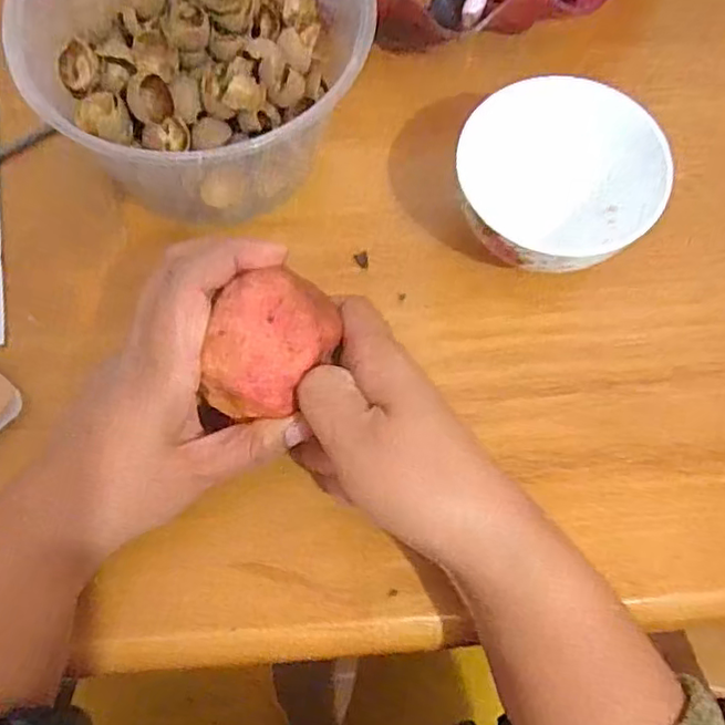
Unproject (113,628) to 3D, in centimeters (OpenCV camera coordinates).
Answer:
(-11.6, 12.4, 28.3)

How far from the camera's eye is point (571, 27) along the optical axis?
438mm

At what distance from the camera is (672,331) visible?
1.189 feet

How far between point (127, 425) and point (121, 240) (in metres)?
0.150

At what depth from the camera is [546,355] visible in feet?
1.148

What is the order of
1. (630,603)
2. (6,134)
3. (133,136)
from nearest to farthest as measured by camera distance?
(630,603)
(133,136)
(6,134)

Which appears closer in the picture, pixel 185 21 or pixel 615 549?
pixel 615 549

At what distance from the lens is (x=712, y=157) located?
0.411m

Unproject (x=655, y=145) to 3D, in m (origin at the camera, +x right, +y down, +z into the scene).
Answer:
(0.136, -0.098, 0.343)

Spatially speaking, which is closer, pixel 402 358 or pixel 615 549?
pixel 402 358

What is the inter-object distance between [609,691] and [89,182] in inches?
14.26

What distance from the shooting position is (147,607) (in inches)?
11.43

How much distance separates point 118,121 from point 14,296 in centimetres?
10.5

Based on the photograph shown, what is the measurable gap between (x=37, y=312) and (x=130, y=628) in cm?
17.1

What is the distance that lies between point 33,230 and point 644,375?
335 millimetres

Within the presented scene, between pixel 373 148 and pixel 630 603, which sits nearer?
pixel 630 603

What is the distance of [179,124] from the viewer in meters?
0.350

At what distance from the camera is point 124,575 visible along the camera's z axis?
29.0 centimetres

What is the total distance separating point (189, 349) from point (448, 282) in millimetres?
161

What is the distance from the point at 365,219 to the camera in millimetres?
380

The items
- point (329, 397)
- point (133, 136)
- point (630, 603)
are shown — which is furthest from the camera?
point (133, 136)

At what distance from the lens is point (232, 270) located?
26.5 centimetres

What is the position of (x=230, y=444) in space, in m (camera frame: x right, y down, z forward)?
(-0.057, 0.036, 0.274)
